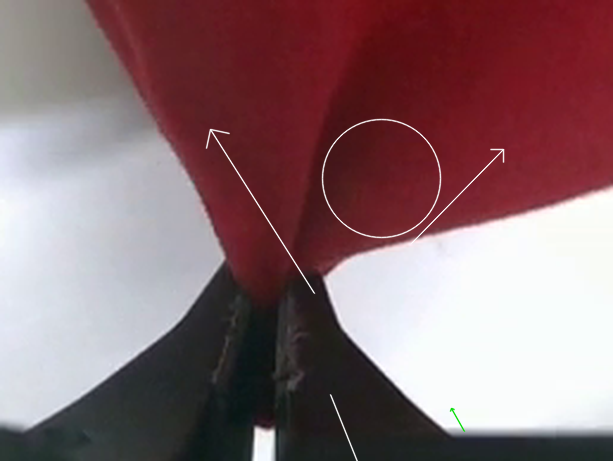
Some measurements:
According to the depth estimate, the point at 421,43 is 0.16 m from the camera.
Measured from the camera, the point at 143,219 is 0.19 m away.
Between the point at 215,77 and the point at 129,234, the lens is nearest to the point at 215,77.
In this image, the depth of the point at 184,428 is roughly 0.08 m.
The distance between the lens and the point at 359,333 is 0.23 m.
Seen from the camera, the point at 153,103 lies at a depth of 0.15 m.
